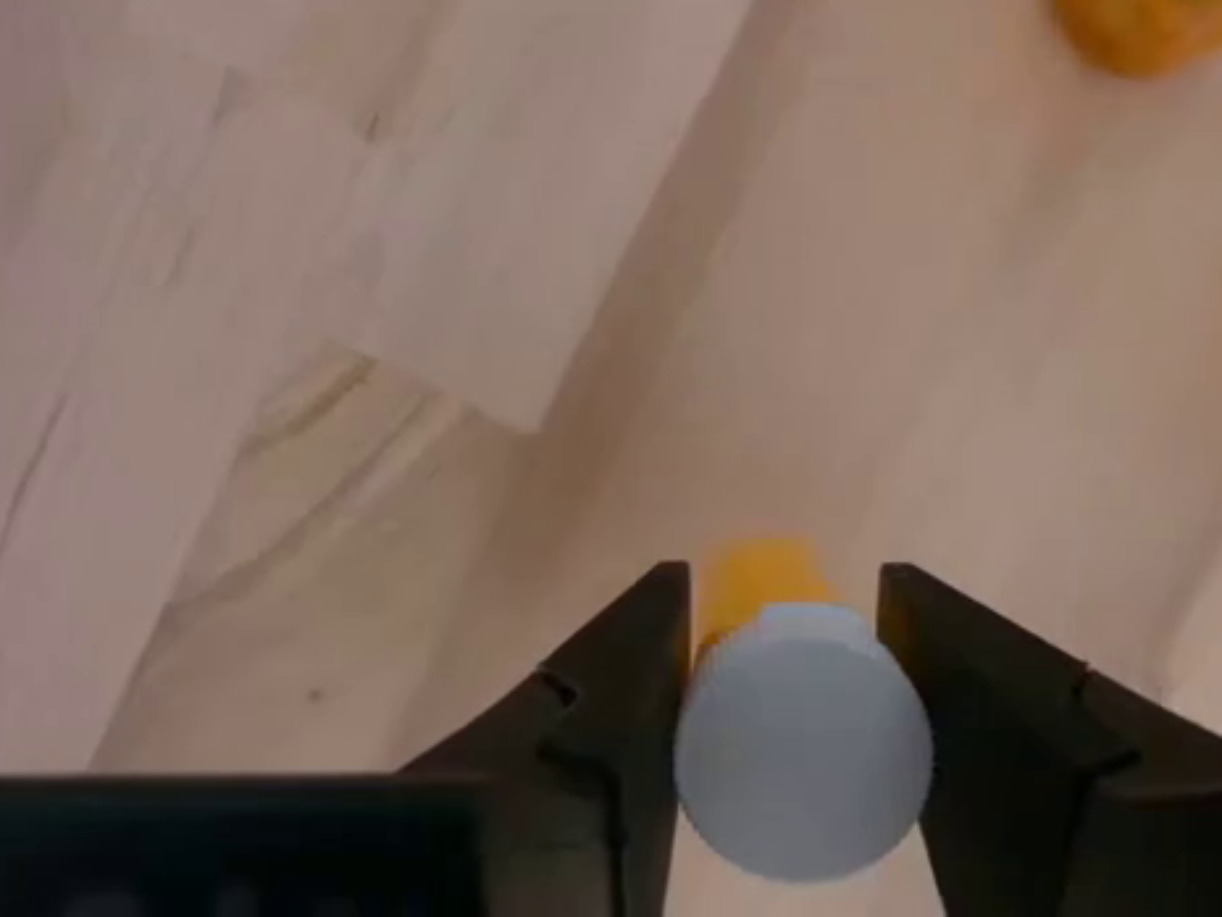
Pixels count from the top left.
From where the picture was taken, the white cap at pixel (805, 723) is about 8.0 centimetres away.
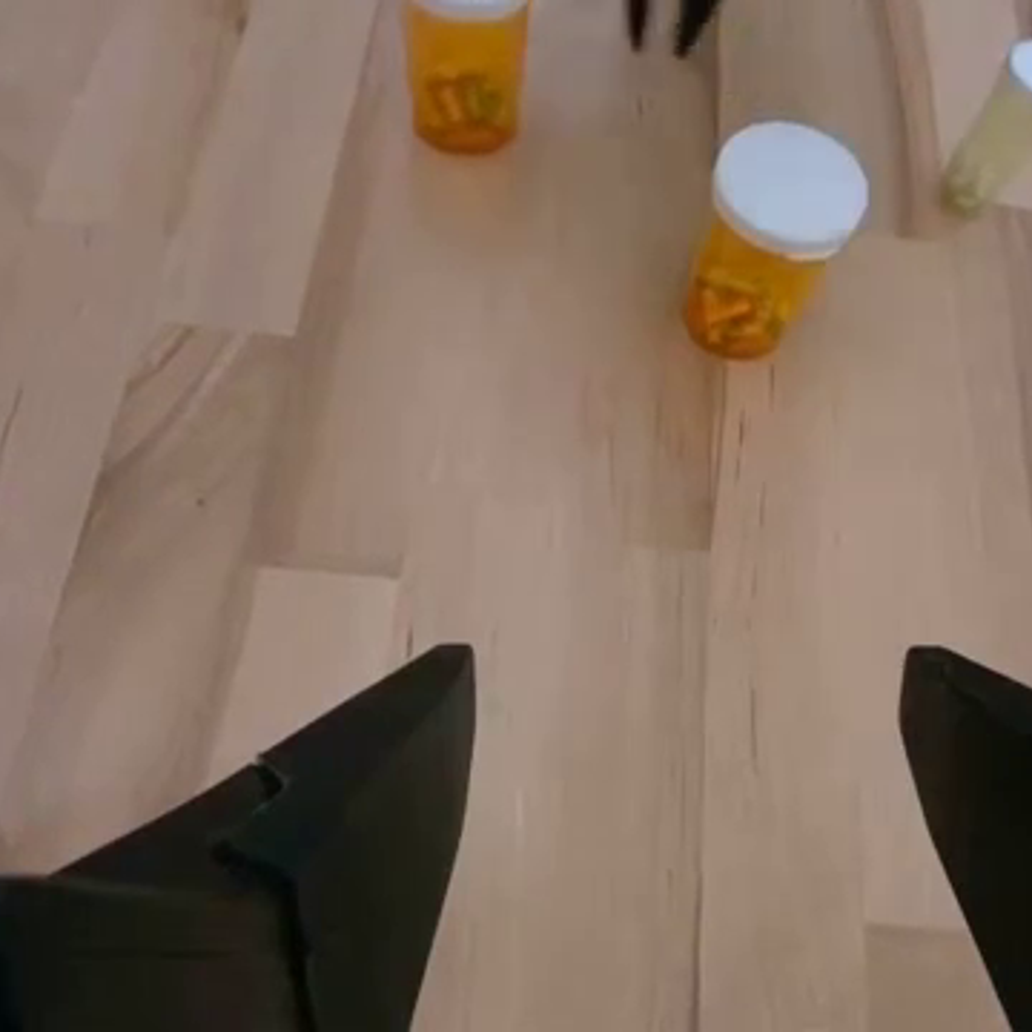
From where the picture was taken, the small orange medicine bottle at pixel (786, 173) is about 27.2 centimetres away.
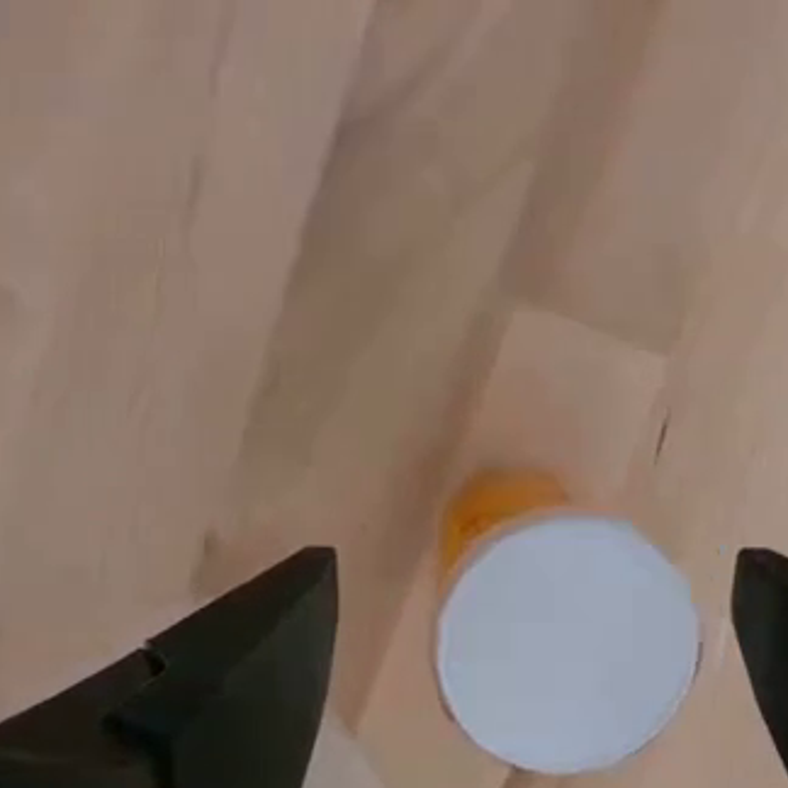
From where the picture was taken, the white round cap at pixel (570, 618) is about 13.0 centimetres away.
